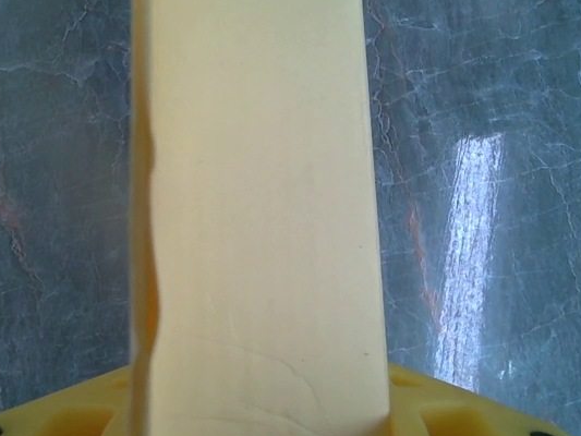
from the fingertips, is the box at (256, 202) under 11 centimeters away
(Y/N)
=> Y
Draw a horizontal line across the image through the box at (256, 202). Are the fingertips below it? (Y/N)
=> Y
